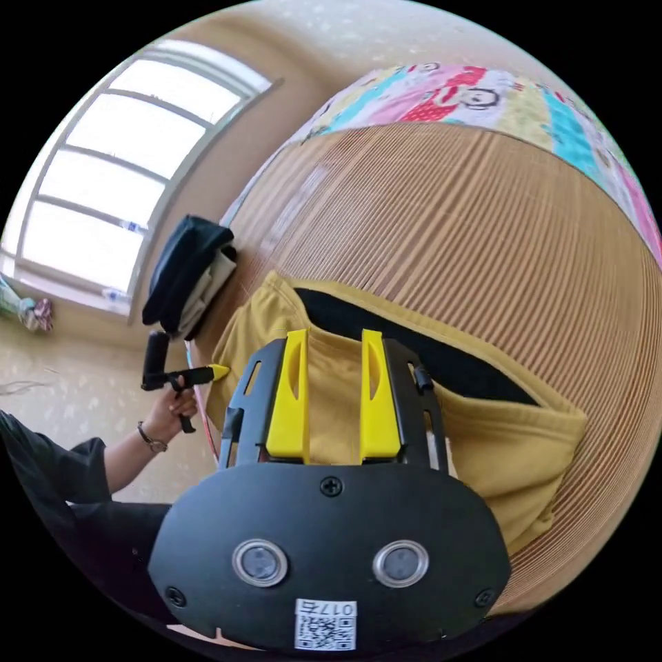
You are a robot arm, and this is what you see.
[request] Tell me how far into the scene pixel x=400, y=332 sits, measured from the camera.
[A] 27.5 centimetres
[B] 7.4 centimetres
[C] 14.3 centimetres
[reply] [C]
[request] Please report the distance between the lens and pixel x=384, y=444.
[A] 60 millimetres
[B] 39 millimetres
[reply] [A]
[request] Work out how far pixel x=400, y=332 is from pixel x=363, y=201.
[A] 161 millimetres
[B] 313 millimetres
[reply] [A]
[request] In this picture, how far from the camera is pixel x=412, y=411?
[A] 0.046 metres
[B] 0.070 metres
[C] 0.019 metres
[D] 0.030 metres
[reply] [B]
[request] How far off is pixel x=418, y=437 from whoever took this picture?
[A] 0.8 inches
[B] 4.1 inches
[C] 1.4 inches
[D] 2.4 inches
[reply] [D]
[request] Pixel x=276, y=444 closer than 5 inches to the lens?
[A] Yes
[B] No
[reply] [A]
